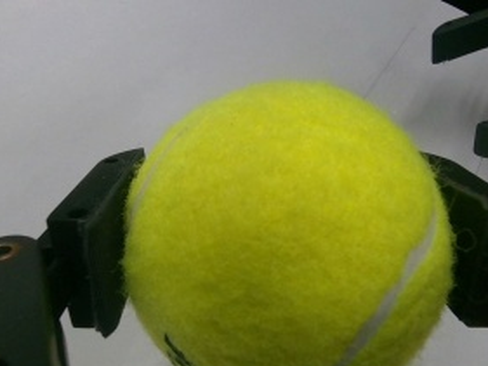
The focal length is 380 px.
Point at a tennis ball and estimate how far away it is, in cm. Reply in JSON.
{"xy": [287, 261], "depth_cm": 4.8}
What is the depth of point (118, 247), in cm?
8.2
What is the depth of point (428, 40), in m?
0.326
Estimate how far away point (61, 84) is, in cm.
23.2
